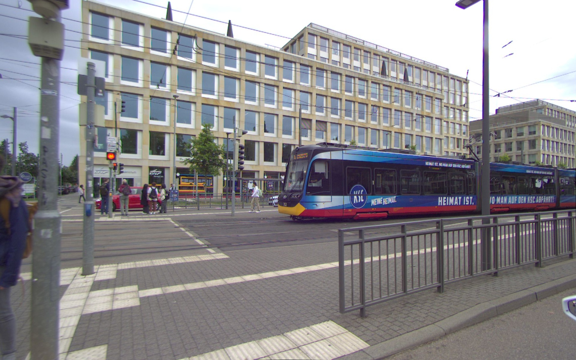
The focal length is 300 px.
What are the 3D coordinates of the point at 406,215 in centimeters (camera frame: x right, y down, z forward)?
(648, 178, 1653)

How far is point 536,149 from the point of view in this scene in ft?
254

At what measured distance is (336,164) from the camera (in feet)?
43.3

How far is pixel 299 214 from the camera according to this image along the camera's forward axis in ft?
43.5

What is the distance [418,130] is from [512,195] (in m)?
35.7

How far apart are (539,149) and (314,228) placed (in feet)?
308

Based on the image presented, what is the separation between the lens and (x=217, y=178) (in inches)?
1407

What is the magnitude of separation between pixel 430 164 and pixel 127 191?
632 inches

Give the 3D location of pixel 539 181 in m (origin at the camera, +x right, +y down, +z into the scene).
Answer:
(19.22, -0.08, 22.77)

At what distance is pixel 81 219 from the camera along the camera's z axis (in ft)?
42.2

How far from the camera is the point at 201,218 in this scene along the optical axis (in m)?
13.5

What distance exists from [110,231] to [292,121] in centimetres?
3362

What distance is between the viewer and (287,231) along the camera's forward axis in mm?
10034

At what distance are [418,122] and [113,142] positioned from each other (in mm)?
52179

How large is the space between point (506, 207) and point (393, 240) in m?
16.9

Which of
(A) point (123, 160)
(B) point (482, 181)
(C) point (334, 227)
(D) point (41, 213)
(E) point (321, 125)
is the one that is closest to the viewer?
(D) point (41, 213)

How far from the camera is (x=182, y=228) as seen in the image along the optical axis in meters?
10.7

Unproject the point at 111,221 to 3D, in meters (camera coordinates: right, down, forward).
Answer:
(-7.39, 1.56, 12.24)

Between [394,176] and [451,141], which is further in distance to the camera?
[451,141]

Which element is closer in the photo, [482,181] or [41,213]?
[41,213]

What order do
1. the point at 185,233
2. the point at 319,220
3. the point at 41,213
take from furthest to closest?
the point at 319,220 → the point at 185,233 → the point at 41,213

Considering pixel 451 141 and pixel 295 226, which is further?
pixel 451 141

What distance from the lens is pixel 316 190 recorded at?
12845 millimetres
